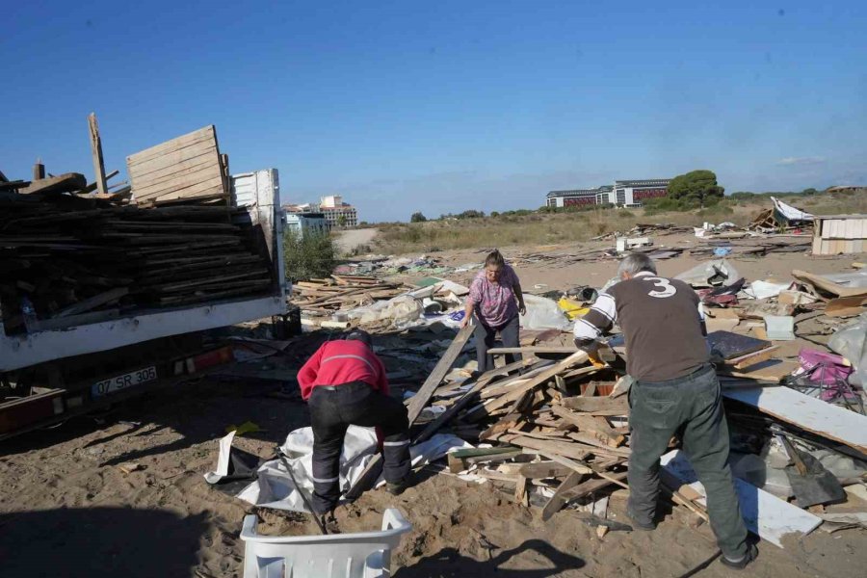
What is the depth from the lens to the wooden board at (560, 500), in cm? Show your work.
Edge pixels: (578, 472), (543, 521)
True size across the view ≈ 41.4 cm
Size in the image = √((578 - 543)² + (521 - 472)²) = 60 px
Focal length ≈ 590 px
Distance from the camera = focal length · true size / size in the image = 590 · 41.4 / 60 = 407.1 cm
